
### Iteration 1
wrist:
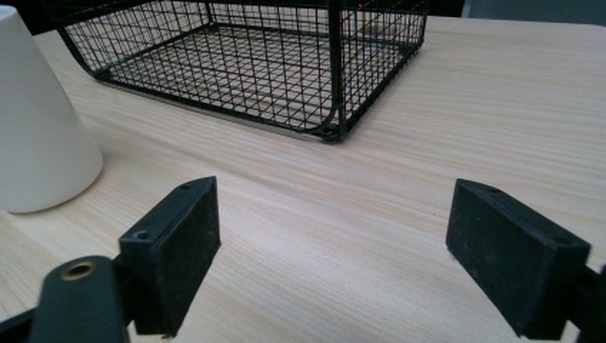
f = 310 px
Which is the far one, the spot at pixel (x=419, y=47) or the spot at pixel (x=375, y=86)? spot at pixel (x=419, y=47)

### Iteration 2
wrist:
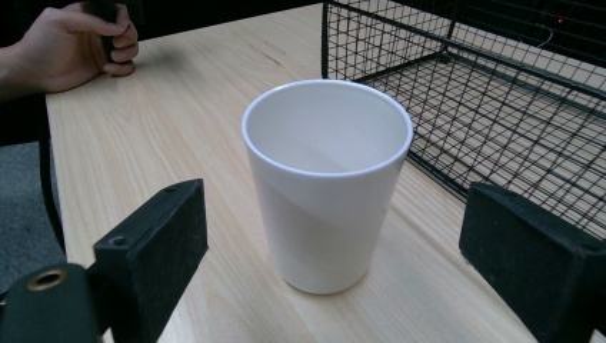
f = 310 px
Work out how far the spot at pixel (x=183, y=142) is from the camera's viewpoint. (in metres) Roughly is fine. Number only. 0.29
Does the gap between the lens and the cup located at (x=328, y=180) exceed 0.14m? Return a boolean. false
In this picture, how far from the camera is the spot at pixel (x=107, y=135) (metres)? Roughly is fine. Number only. 0.30
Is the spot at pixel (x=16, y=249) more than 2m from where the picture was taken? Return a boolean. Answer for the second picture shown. false
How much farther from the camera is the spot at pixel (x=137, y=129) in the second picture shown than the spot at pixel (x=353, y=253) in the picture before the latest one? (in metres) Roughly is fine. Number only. 0.15

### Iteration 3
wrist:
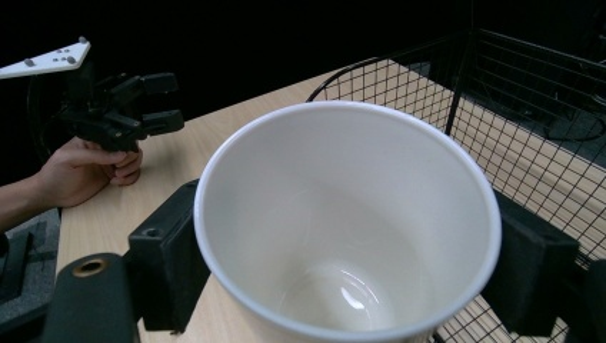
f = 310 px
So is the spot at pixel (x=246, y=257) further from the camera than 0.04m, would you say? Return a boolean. true
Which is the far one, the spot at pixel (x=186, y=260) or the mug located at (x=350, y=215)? mug located at (x=350, y=215)
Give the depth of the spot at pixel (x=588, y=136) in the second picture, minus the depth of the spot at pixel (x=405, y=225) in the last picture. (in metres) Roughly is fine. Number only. 0.20
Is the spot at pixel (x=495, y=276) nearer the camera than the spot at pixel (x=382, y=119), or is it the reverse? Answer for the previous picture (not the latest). spot at pixel (x=495, y=276)
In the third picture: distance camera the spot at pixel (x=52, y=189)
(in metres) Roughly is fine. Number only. 0.37
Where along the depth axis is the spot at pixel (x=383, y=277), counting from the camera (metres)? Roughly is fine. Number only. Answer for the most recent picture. 0.11
